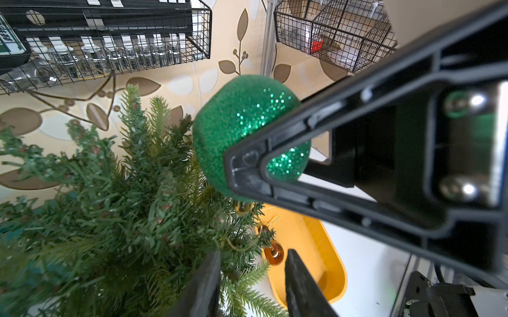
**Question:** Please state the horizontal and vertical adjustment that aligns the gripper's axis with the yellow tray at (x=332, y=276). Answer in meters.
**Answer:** right by 0.176 meters, then down by 0.312 meters

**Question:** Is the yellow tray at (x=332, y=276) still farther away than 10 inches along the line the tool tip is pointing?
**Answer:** no

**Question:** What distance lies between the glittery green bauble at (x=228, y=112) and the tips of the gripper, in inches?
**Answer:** 2.9 inches

